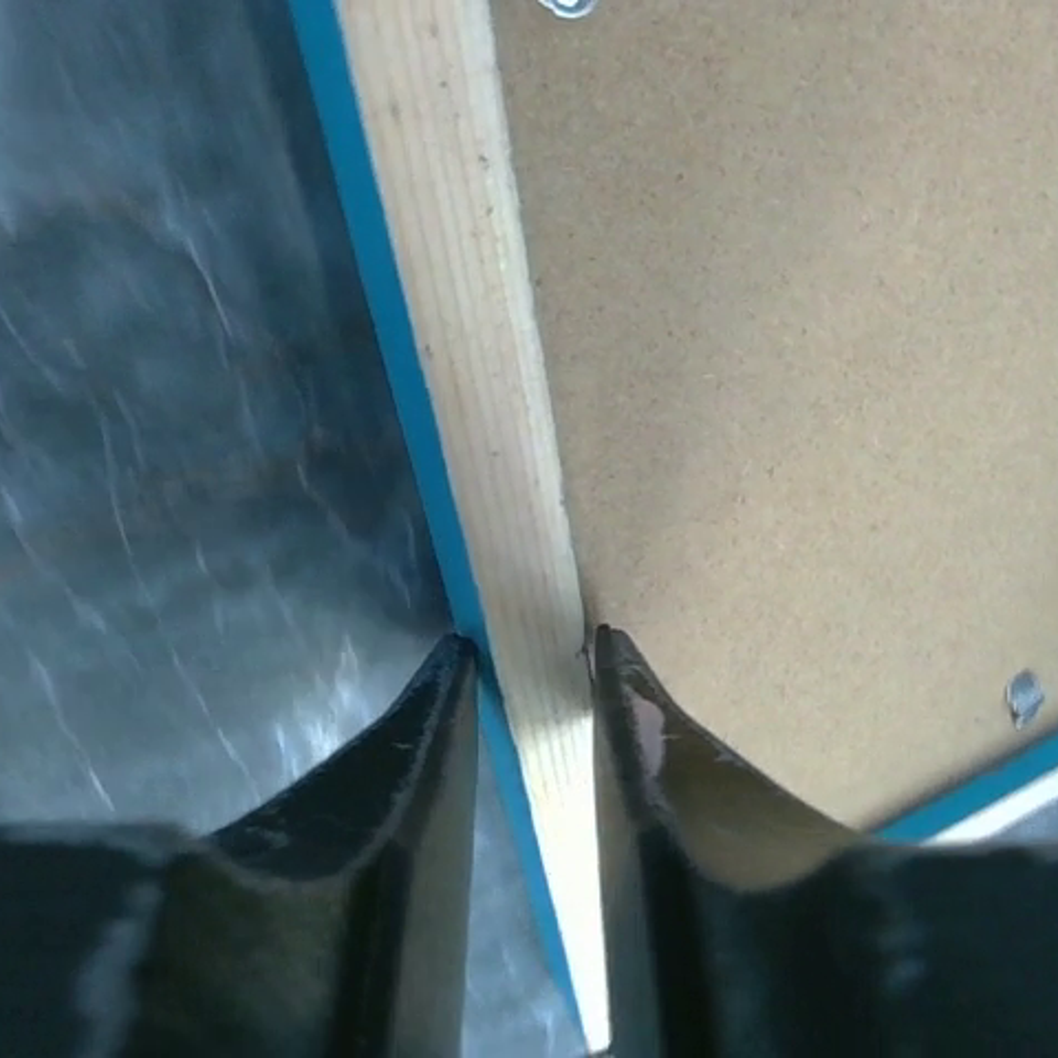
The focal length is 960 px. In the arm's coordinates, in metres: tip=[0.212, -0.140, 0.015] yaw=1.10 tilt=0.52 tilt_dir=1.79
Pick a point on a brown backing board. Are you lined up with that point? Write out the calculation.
Brown backing board: at (1001, 265)
Going straight down, the gripper lands at: (530, 645)
Offset right in the image ≈ 0.086 m
Offset up in the image ≈ 0.048 m
Image right, in the arm's axes = (cos(yaw), sin(yaw)) = (cos(1.10), sin(1.10)) = (0.454, 0.891)
Image up, in the arm's axes = (-sin(yaw), cos(yaw)) = (-0.891, 0.454)
Move = offset right * image right + offset up * image up = 0.086 * (0.454, 0.891) + 0.048 * (-0.891, 0.454) = (-0.004, 0.098) m
Target = tip + move = (0.212, -0.140) + (-0.004, 0.098) = (0.208, -0.042) m
Length of the move = sqrt((-0.004)^2 + 0.098^2) = 0.098 m
Lined up (within 0.02 m)? 0.098 >= 0.02, so no
